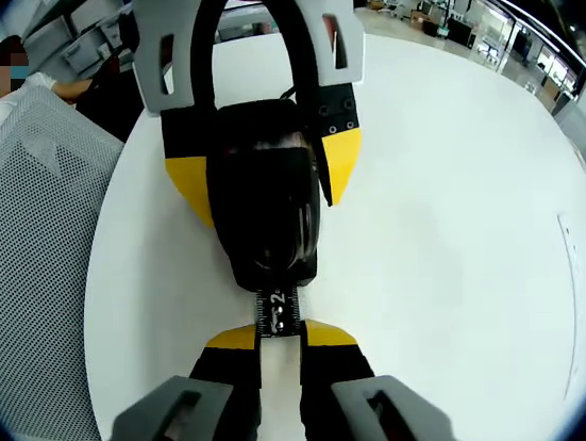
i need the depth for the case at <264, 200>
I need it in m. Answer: 0.079
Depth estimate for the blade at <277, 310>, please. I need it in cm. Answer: 11.5
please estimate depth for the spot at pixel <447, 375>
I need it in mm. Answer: 100
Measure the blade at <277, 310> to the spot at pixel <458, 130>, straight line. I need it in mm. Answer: 269
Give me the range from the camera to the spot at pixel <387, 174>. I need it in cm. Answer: 16.9
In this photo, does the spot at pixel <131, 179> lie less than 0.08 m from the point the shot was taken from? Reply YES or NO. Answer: NO
